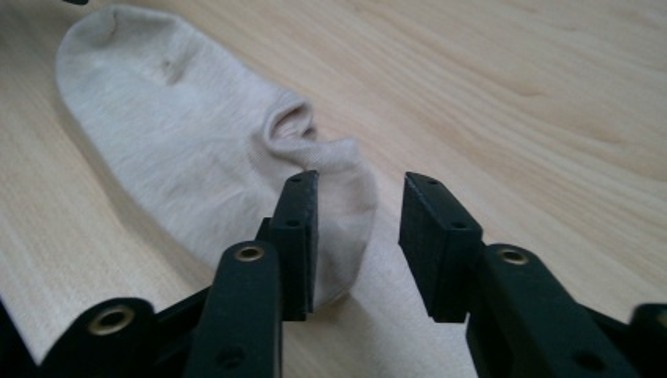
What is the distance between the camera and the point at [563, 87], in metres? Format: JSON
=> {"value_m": 0.214}
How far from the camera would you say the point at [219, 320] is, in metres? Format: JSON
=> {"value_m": 0.054}
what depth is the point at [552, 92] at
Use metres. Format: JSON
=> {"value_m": 0.210}
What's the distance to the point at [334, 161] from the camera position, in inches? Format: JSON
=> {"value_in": 5.1}
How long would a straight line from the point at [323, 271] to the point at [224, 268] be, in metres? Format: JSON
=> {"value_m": 0.051}
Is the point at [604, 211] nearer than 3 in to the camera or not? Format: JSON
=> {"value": false}
